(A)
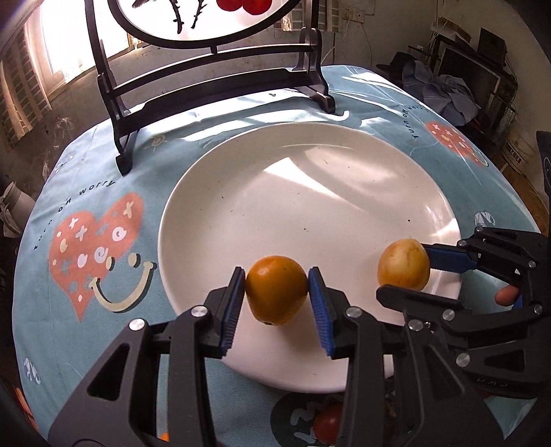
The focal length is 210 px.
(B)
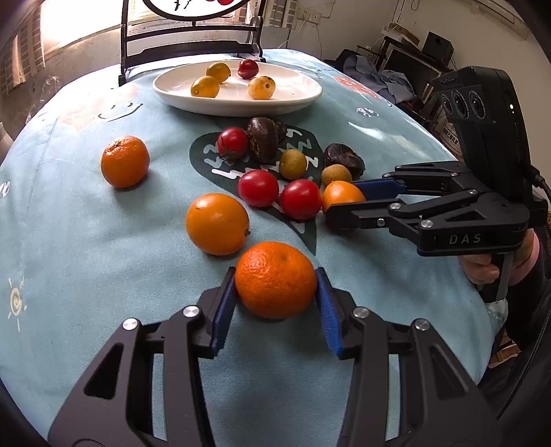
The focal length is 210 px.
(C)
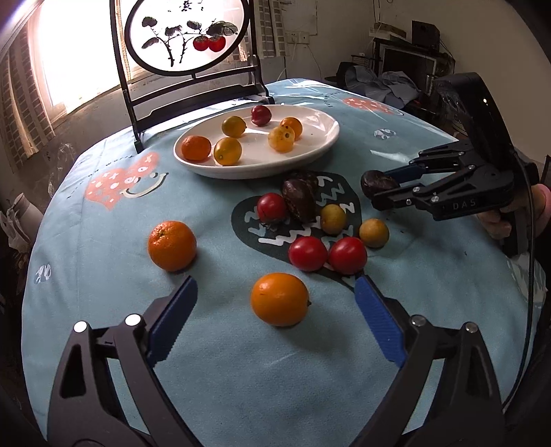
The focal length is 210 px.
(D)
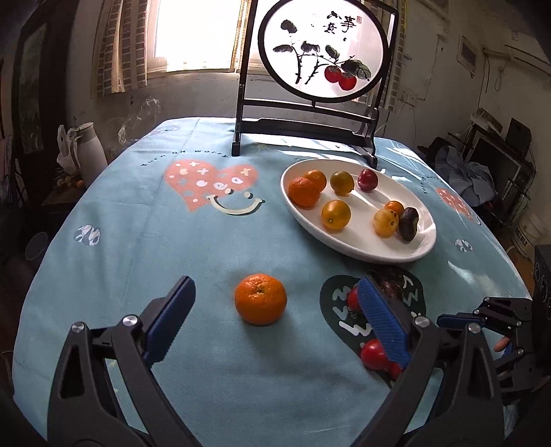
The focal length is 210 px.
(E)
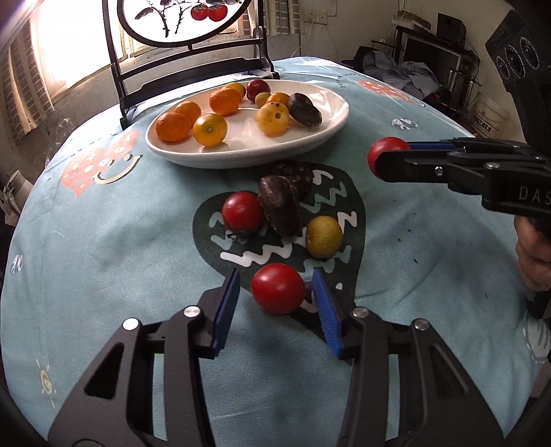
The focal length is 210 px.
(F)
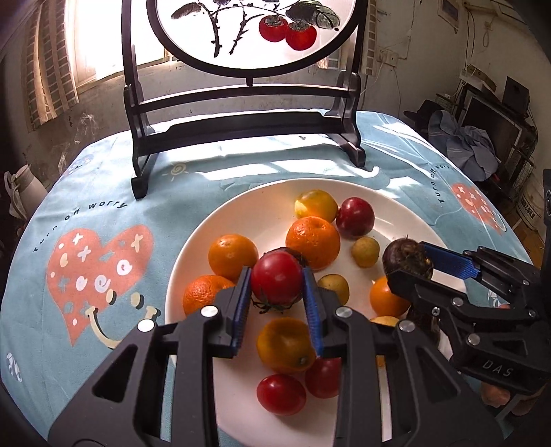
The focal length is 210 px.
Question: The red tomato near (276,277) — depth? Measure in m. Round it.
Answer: 0.10m

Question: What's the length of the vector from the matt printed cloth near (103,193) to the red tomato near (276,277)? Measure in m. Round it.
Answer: 0.30m

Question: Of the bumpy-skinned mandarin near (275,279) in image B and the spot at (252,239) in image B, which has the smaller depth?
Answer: the bumpy-skinned mandarin near (275,279) in image B

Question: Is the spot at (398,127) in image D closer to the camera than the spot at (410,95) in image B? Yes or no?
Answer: no

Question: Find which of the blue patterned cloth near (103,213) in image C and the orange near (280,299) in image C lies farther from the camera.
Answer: the blue patterned cloth

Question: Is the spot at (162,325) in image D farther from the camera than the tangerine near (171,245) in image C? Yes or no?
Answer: no

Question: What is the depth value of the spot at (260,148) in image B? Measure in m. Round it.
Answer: 0.17m

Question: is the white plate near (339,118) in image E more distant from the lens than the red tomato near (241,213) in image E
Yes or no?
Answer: yes

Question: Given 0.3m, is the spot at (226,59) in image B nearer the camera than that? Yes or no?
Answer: no

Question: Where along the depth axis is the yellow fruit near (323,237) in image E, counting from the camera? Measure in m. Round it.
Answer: 0.13m

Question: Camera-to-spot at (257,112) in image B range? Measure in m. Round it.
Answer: 0.21m

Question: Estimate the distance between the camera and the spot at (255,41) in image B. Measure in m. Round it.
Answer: 0.41m

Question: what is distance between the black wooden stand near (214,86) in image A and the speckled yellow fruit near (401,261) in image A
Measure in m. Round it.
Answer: 0.34m

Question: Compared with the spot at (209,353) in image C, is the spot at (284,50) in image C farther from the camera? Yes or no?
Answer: yes

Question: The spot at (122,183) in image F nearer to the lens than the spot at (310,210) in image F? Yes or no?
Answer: no

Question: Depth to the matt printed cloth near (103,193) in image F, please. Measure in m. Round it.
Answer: 0.24m

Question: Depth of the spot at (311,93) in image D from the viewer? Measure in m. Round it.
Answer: 0.43m

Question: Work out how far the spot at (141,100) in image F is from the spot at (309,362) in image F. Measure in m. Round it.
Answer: 0.36m

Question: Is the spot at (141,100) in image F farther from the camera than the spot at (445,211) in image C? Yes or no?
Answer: yes

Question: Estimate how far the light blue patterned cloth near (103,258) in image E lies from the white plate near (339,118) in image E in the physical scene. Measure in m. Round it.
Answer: 0.27m

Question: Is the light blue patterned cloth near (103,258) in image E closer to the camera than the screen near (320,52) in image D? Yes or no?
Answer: yes

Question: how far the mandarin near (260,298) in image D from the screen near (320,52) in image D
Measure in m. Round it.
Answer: 0.49m

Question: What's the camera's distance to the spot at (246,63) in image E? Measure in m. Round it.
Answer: 0.41m

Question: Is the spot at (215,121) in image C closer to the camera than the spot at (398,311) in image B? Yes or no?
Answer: no

